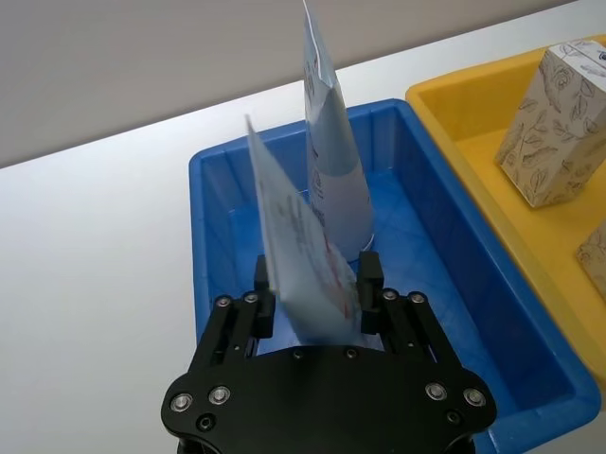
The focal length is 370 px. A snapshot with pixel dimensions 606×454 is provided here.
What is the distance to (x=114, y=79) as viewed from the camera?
0.386 metres

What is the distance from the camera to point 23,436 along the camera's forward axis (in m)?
0.258

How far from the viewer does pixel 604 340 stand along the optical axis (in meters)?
0.232

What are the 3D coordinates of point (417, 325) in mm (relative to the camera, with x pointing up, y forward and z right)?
(-37, 141, 44)

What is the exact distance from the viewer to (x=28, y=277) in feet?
1.097

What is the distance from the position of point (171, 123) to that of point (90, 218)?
0.142m

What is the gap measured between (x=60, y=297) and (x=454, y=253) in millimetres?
322

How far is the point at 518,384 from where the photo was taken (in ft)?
0.688

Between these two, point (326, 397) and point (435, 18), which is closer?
point (326, 397)

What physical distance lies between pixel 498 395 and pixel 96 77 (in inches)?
17.58

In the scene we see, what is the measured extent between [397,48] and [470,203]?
284 mm

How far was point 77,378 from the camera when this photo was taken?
27.6cm

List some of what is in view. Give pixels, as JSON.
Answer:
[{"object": "pale blue-white tube", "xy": [298, 246]}]

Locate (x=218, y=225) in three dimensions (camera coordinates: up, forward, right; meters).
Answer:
(0.002, 0.291, -0.065)

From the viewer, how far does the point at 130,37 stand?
14.04 inches

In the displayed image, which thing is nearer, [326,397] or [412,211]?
[326,397]

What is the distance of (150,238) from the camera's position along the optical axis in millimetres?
340

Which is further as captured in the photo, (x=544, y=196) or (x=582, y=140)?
(x=544, y=196)
